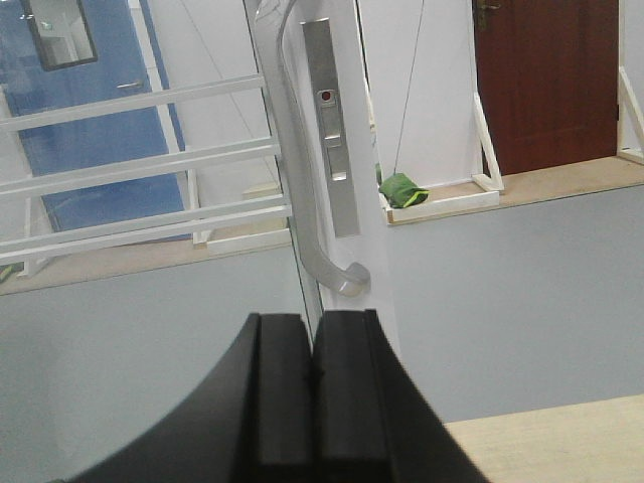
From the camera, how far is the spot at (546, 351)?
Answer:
The spot at (546, 351) lies at roughly 1.49 m from the camera.
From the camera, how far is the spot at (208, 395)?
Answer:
The spot at (208, 395) lies at roughly 0.09 m from the camera.
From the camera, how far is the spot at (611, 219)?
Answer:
The spot at (611, 219) lies at roughly 2.24 m from the camera.
